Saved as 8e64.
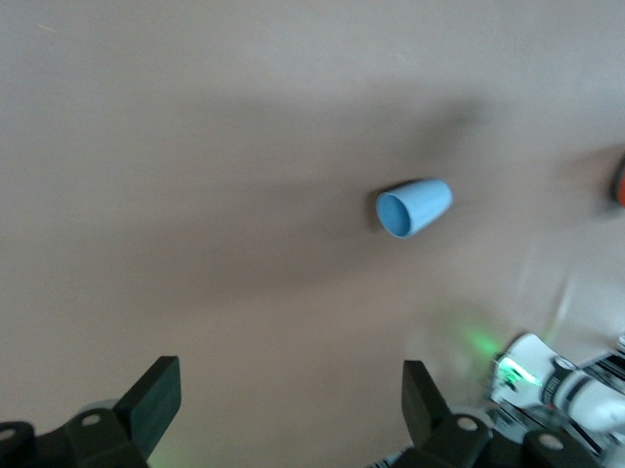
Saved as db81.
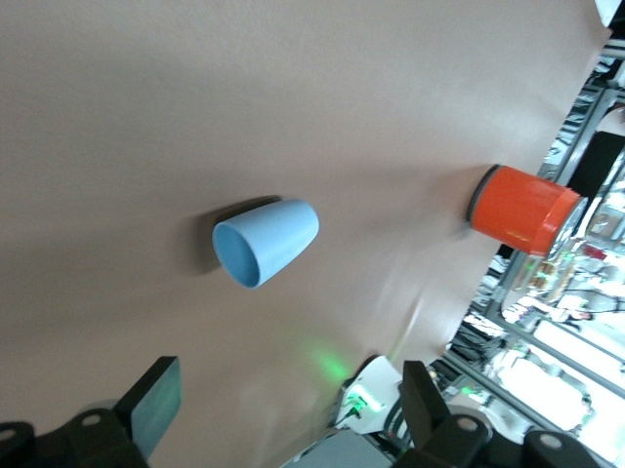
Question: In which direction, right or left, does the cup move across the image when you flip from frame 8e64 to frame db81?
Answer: Left.

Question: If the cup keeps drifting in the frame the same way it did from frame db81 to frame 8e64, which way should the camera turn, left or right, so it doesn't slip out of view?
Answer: Right.

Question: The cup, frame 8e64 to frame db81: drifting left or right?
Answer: Left.

